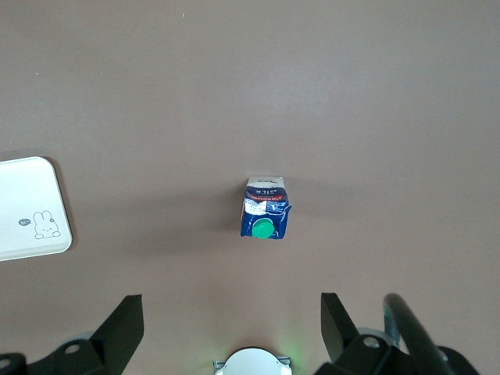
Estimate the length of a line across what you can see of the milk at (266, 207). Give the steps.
True span: about 7.4 cm
Endpoints: (242, 204), (289, 210)
Span in pixels = sqrt((289 - 242)^2 + (210 - 204)^2) = 47 px
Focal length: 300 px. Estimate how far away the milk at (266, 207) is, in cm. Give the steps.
Depth = focal length * true span / span in pixels = 300 * 7.4 / 47 = 47.2 cm
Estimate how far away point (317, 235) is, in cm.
67.4
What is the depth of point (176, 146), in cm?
64.3
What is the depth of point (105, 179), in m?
0.658
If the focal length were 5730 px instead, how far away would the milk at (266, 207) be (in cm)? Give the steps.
Depth = focal length * true span / span in pixels = 5730 * 7.4 / 47 = 902.2 cm
